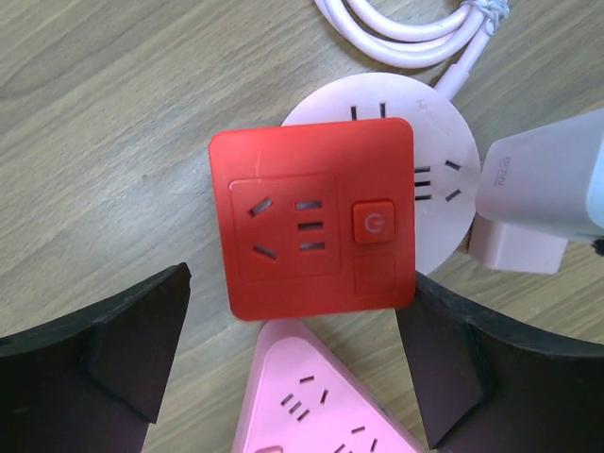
distance from camera to the spot at x=270, y=410? (in centimeters)
Answer:
Close to 18.4 cm.
Is it the spot at x=482, y=369 or the spot at x=162, y=331 that's farther from the camera?
Answer:
The spot at x=162, y=331 is further.
Give me the depth of the spot at x=455, y=310. (in centimeters)
Answer:
Its depth is about 9.4 cm.
Which is farther out, the spot at x=432, y=299 or the spot at x=36, y=170?
Answer:
The spot at x=36, y=170 is further.
Give me the range from the camera to the spot at x=456, y=346. (in centimeters)
Answer:
8.8 cm.
How far from the spot at x=270, y=410 is the spot at x=162, y=331? (in centimeters)
Answer:
Close to 8.7 cm.
Say how far the spot at x=36, y=170 is from the spot at x=432, y=299. (in centimeters)
Answer:
Straight line: 19.8 cm.
